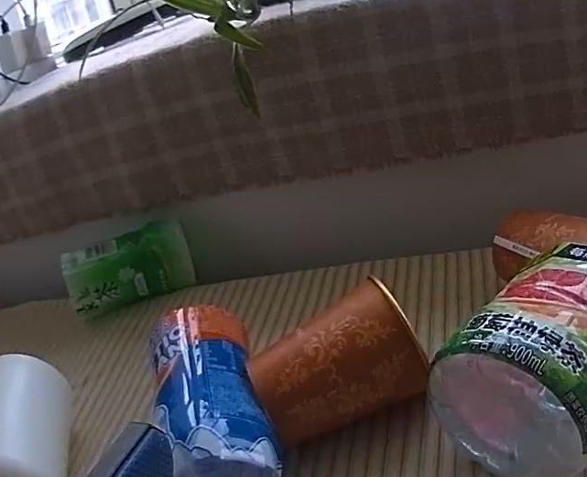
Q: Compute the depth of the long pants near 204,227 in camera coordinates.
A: Can't see any long pants
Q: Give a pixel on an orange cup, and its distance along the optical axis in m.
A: 339,360, 0.275m
